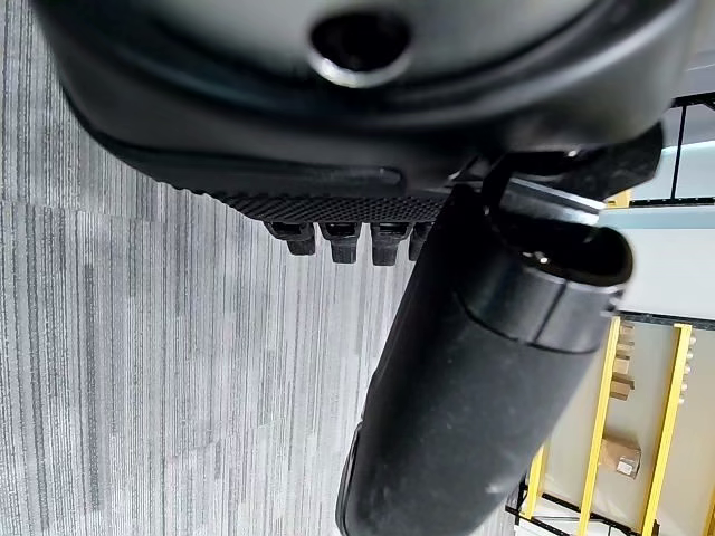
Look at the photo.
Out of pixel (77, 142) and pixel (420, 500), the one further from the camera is pixel (77, 142).
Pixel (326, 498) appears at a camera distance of 106.8 centimetres.
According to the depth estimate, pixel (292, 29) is 4.9 centimetres from the camera.
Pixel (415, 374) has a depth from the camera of 6.0 centimetres.
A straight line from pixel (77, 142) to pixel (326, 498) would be 109.2 centimetres long.
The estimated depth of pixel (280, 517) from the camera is 93.5 centimetres.
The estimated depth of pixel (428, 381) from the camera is 5.9 centimetres.
